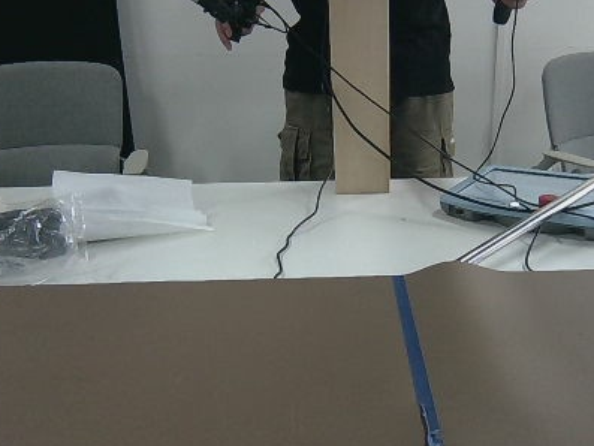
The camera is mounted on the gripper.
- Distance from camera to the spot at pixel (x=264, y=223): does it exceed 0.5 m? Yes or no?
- yes
